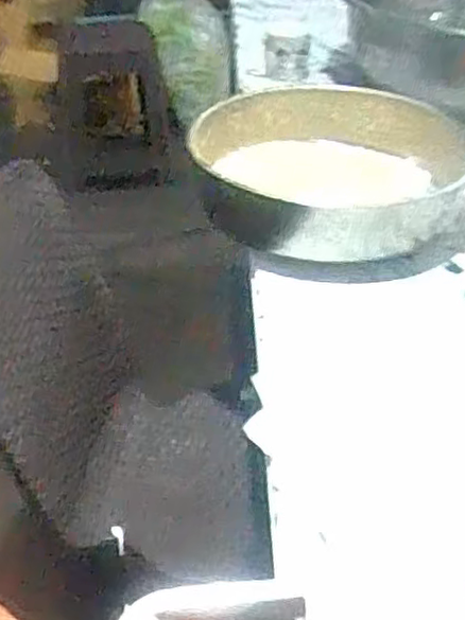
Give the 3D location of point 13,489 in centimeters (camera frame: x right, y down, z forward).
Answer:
(-24.5, 20.0, 76.3)

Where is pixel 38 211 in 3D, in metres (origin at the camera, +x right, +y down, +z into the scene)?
(-0.234, -0.118, 0.853)

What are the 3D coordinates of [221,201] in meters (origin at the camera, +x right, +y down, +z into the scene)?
(-0.014, -0.127, 0.843)

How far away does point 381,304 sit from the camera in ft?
2.79

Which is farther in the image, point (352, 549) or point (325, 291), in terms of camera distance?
point (325, 291)

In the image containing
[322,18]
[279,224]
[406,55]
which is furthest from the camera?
[322,18]

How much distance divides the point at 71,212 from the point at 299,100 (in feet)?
1.34

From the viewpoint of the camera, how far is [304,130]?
3.711ft

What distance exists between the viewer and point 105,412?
3.202 feet

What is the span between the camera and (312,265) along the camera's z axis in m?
0.89

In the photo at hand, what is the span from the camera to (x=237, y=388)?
3.366 ft

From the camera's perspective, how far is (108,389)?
3.244ft

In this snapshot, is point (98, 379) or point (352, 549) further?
point (98, 379)

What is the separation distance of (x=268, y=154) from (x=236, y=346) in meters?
0.31

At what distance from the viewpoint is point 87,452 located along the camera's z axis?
970mm

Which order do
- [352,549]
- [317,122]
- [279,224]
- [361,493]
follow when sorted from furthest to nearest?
[317,122] → [279,224] → [361,493] → [352,549]

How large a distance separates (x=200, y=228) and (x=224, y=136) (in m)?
0.32

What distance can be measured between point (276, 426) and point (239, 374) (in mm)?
358

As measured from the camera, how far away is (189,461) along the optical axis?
3.277ft

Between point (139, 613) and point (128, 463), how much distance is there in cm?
54.6

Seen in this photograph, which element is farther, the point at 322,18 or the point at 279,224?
the point at 322,18

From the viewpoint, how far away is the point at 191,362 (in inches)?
40.64

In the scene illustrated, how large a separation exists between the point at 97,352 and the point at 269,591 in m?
0.55
